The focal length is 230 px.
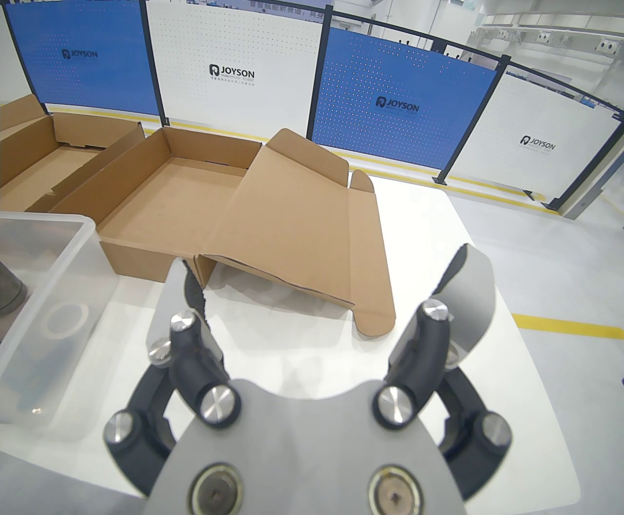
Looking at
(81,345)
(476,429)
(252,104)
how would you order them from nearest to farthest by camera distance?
(476,429), (81,345), (252,104)

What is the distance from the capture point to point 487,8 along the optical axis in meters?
2.141

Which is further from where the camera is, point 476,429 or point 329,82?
point 329,82

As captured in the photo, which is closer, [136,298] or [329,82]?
[136,298]

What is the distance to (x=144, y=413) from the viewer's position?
67 mm

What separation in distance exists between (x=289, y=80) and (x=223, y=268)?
2.282 metres

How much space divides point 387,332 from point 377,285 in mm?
81

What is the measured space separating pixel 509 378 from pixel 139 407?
0.395 m

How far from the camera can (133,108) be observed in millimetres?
2285

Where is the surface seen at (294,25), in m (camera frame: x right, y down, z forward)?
(-0.132, -1.760, 1.760)

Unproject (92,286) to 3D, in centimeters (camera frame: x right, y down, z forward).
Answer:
(-23.8, 4.2, 24.1)

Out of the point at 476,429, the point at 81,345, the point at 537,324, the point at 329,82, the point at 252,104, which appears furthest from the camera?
the point at 252,104

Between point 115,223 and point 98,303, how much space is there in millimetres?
157

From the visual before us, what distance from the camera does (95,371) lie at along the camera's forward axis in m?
0.224

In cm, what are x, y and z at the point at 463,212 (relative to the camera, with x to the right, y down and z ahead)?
(133.6, -31.0, 201.9)

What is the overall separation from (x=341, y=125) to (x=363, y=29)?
2.493 feet

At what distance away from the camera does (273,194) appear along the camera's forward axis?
385mm

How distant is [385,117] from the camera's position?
85.81 inches

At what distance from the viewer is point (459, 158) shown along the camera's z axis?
2331mm

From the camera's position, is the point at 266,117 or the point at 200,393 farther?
the point at 266,117

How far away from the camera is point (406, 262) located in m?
0.401

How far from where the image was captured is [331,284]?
321 mm

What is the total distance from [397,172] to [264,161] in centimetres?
230.2
